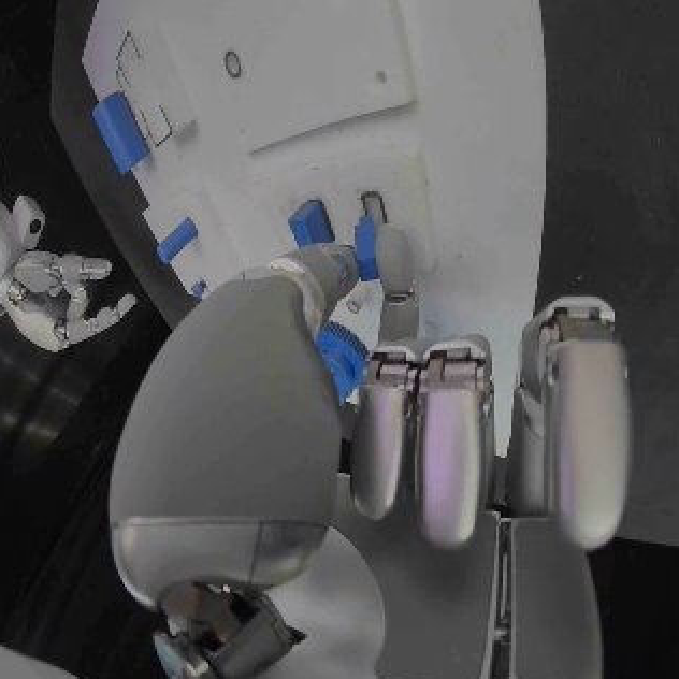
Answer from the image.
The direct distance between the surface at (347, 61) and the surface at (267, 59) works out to 42 millimeters.
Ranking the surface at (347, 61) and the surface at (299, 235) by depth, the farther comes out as the surface at (299, 235).
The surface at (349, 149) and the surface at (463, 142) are 55 millimeters apart.
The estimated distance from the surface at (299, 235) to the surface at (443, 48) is 99 millimeters.
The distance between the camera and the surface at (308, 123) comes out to 121 millimeters.
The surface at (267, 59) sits 108 millimeters from the camera.
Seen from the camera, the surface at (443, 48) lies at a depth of 80 millimeters.
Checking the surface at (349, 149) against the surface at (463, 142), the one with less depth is the surface at (463, 142).
